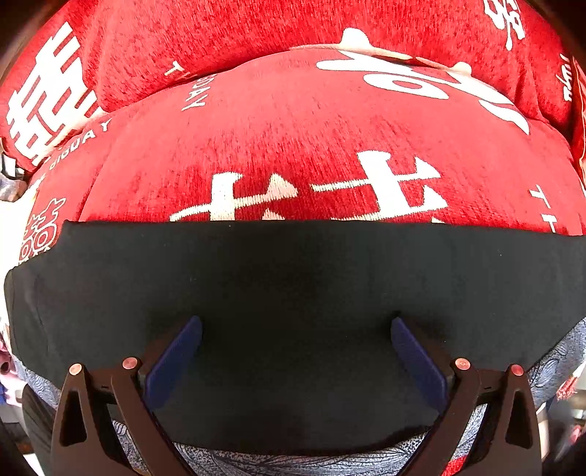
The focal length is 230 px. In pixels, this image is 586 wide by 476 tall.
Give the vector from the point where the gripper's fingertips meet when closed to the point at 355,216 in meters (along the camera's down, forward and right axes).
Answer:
(-0.054, 0.001, 0.037)

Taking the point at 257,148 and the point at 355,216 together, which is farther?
the point at 257,148

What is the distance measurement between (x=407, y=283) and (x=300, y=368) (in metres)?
0.066

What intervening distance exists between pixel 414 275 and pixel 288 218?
0.260ft

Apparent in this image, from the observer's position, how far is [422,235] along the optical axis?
0.364ft

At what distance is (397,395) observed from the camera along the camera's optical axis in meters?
0.084

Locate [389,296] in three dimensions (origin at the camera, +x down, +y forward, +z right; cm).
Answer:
(2.3, 10.2, 4.6)

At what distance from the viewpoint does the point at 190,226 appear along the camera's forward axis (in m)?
0.119

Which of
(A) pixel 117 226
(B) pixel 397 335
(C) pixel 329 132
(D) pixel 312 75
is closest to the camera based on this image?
(B) pixel 397 335

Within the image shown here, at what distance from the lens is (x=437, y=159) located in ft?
0.469

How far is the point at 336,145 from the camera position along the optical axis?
154 mm

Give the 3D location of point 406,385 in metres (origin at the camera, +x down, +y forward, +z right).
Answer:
(0.066, 0.085, 0.055)

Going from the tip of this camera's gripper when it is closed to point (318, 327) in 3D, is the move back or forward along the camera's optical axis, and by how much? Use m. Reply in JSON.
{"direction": "back", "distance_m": 0.031}

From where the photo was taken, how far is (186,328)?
8.7cm

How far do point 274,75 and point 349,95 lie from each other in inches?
4.02

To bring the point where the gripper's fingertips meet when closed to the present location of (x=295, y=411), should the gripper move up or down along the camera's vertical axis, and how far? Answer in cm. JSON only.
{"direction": "down", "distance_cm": 4.1}

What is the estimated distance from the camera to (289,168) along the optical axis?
0.488 feet

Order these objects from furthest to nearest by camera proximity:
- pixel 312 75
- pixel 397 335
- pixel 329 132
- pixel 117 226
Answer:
pixel 312 75
pixel 329 132
pixel 117 226
pixel 397 335

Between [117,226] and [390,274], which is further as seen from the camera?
[117,226]

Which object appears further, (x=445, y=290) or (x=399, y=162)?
(x=399, y=162)

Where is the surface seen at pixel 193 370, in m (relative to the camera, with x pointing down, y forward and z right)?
(0.062, 0.095, -0.052)

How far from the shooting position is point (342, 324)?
9.9 cm

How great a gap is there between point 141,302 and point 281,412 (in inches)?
3.83

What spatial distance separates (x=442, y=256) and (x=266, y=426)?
0.417 feet

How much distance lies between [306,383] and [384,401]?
4.0 cm

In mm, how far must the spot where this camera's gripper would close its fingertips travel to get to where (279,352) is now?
36

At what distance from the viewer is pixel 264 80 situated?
211 millimetres
